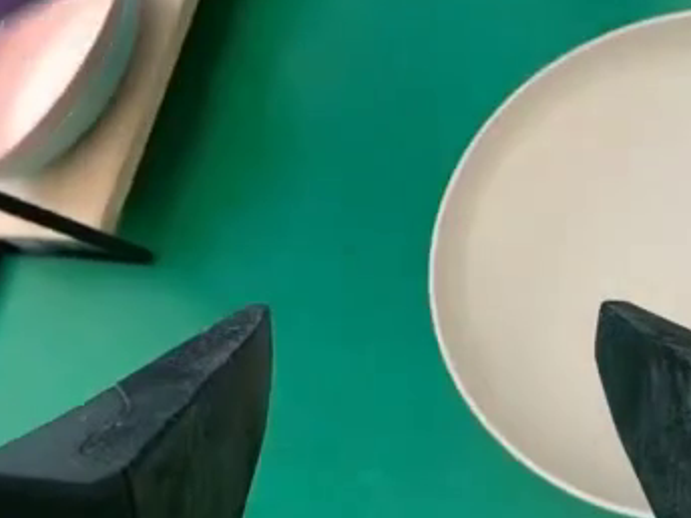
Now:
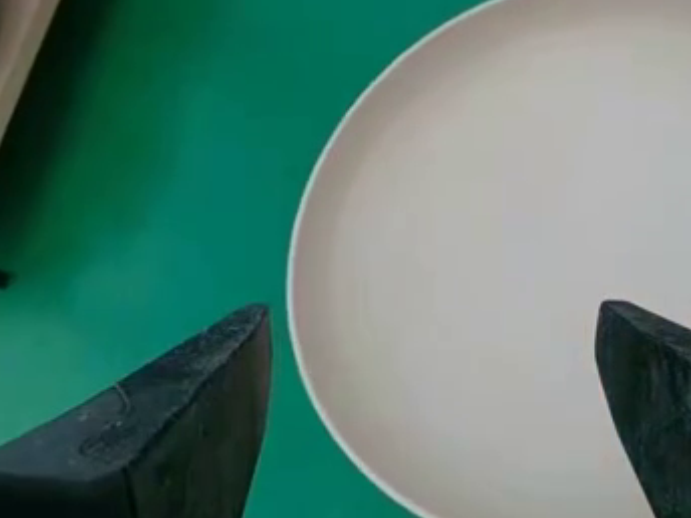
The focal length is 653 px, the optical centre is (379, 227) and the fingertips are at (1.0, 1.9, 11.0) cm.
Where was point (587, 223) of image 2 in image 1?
out of view
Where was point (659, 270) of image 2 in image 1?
out of view
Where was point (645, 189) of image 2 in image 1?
out of view
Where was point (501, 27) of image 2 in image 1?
[625, 54]
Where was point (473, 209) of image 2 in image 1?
[595, 215]
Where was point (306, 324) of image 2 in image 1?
[446, 309]
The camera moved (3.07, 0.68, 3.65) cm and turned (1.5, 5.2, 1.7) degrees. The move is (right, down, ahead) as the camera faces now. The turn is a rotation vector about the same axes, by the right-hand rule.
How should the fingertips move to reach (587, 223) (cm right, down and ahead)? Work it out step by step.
Same point in image 1: out of view, so can't triangulate
Estimated depth ≈ 22.7 cm
Right of the camera = (x − centre x) × depth / focal length = (587 − 379) × 22.7 / 653 = 7.2 cm
Down from the camera = (y − centre y) × depth / focal length = (223 − 227) × 22.7 / 653 = -0.1 cm
Offset = (right, down, depth) − fingertips = (7.2, -0.1, 22.7) − (1.0, 1.9, 11.0) = (6.2, -2.0, 11.7) cm
Between the fingers? no
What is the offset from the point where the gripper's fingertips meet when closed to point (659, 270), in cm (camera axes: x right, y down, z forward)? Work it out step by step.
Same point in image 1: out of view, so can't triangulate
Estimated depth ≈ 20.9 cm
Right of the camera = (x − centre x) × depth / focal length = (659 − 379) × 20.9 / 653 = 9.0 cm
Down from the camera = (y − centre y) × depth / focal length = (270 − 227) × 20.9 / 653 = 1.4 cm
Offset = (right, down, depth) − fingertips = (9.0, 1.4, 20.9) − (1.0, 1.9, 11.0) = (8.0, -0.5, 9.9) cm
Between the fingers? no
